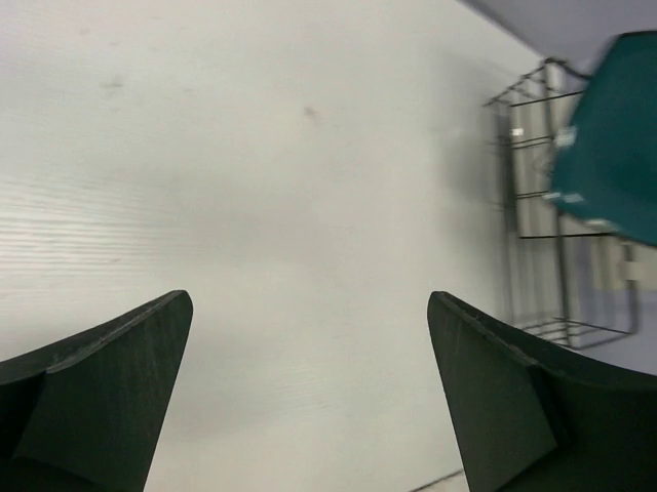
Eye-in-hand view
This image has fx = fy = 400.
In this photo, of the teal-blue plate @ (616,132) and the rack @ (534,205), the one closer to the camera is the teal-blue plate.
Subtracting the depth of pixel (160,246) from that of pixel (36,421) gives -10.5 inches.
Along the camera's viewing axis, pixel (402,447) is 18.7 inches out.
